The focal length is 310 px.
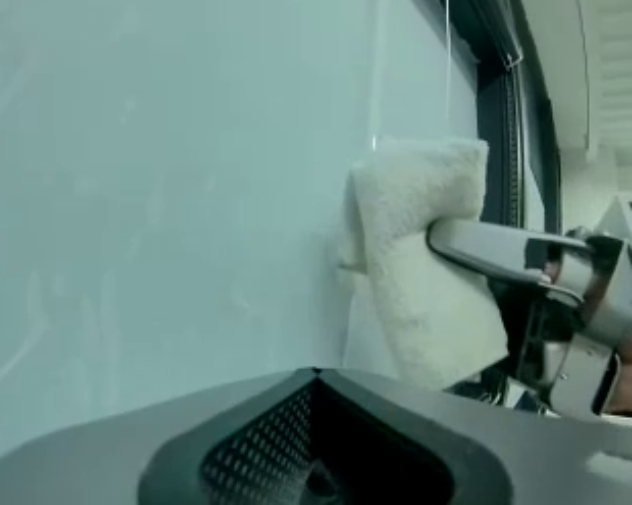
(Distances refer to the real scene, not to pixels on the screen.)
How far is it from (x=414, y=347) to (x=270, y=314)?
113 millimetres

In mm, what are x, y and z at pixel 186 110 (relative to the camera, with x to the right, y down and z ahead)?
(-86, -92, 181)

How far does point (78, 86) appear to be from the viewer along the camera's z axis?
13.3cm

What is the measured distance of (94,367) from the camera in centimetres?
15.3

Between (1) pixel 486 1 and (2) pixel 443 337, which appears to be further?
(1) pixel 486 1

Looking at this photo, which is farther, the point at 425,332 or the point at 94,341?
the point at 425,332

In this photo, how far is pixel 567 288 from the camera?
158 millimetres

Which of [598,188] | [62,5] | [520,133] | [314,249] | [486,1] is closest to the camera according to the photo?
[62,5]

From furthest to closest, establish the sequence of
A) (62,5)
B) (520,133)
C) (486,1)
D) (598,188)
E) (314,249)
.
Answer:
(598,188)
(520,133)
(486,1)
(314,249)
(62,5)

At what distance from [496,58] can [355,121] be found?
0.577 meters

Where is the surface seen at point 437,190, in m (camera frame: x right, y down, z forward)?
(0.081, -0.041, 0.194)

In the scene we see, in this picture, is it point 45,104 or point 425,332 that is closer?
point 45,104

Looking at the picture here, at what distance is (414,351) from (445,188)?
109 millimetres

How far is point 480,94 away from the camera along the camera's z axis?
619 millimetres

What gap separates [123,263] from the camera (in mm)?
163

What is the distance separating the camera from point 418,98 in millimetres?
407

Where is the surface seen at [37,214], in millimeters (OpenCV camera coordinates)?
(-145, -17, 128)

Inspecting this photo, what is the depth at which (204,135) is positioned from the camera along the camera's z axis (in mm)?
193

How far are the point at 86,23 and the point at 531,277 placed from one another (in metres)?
0.310

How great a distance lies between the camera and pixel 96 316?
0.154 meters

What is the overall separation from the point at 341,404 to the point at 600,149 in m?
3.802

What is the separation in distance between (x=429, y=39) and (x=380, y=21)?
164mm

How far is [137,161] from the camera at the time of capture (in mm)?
163
